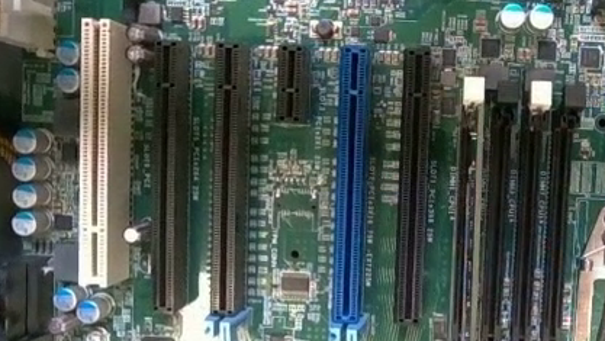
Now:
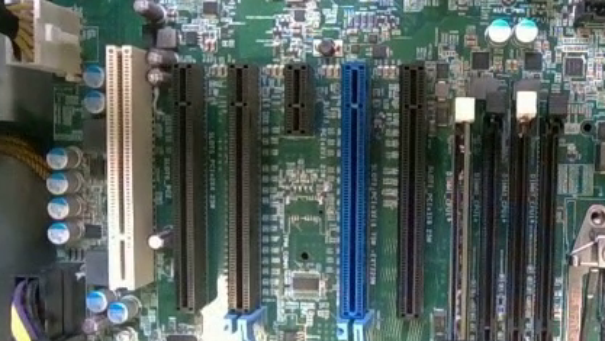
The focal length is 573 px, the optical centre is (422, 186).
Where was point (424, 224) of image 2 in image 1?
[425, 222]
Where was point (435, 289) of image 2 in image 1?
[436, 293]
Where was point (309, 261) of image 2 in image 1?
[300, 260]
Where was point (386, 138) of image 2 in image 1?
[387, 129]
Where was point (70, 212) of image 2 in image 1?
[38, 201]
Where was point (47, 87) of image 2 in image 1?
[15, 63]
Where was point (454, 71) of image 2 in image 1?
[462, 59]
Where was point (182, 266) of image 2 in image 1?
[160, 262]
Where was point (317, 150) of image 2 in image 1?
[311, 139]
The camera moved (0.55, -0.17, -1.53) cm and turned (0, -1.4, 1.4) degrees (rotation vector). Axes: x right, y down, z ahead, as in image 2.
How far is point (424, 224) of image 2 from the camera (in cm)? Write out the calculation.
Same point in image 1: (425, 222)
Lens distortion: small
Corrected for the turn = (425, 222) rotated by (0, 1.4, -1.4) degrees = (440, 222)
Disparity in x = 440 - 424 = 16 px
Pixels from centre = 440 - 422 = 18 px
Depth = (focal length · move right - pixels from centre · move ahead) / disparity = (573 · 0.55 - 18 · (-1.53)) / 16 = (315.15 - (-27.54)) / 16 = 342.69 / 16 = 21.4 cm
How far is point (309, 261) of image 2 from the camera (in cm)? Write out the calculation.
Same point in image 1: (300, 260)
Lens distortion: small
Corrected for the turn = (300, 260) rotated by (0, 1.4, -1.4) degrees = (316, 262)
Disparity in x = 316 - 309 = 7 px, too small to triangulate
Depth by eye ≈ 21.3 cm
